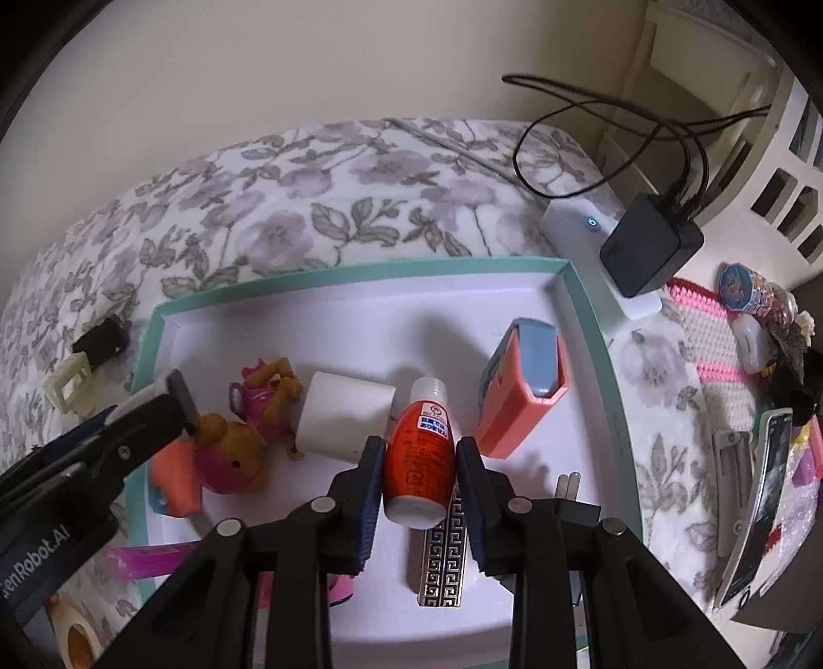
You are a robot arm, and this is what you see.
Operator: For a two-finger grasp, how wide is the red bottle at (x=418, y=457)? Roughly is fine. Tell me briefly.
Robot: Approximately 26 millimetres.
Operator: Camera-to-red bottle at (x=418, y=457) range? Roughly is fine. Tell me briefly.
Robot: Depth: 108 millimetres.
